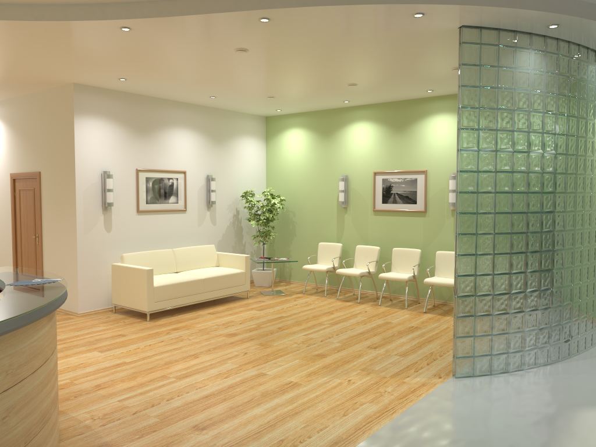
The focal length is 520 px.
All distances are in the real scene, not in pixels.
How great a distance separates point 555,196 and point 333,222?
4.75 m

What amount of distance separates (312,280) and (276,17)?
6.17 meters

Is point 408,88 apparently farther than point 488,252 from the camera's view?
Yes

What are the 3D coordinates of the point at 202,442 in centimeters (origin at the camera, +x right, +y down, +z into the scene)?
(-69, 158, 372)

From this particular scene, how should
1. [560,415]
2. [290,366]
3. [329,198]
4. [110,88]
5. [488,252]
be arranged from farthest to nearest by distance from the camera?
[329,198] → [110,88] → [290,366] → [488,252] → [560,415]

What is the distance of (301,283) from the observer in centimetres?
1014

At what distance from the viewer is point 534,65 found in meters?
5.06

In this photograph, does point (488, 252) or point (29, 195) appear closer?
point (488, 252)

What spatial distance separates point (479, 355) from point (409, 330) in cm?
175

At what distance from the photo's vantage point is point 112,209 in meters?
7.86

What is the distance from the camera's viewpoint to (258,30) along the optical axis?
4953 millimetres

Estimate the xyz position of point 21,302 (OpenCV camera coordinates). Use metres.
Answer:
(-1.65, 0.47, 3.09)

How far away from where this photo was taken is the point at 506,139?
500cm

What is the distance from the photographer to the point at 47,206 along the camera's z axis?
793cm

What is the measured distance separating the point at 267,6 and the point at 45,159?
16.8 feet

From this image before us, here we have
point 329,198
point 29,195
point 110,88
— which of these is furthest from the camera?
point 329,198

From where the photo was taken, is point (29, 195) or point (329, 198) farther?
point (329, 198)

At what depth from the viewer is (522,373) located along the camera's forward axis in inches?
203

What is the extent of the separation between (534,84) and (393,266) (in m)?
4.14

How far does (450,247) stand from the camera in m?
8.25

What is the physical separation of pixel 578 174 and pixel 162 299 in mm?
5514

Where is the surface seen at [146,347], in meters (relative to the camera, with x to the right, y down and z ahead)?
(-1.75, 1.44, 5.99)

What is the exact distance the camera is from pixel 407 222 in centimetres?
869
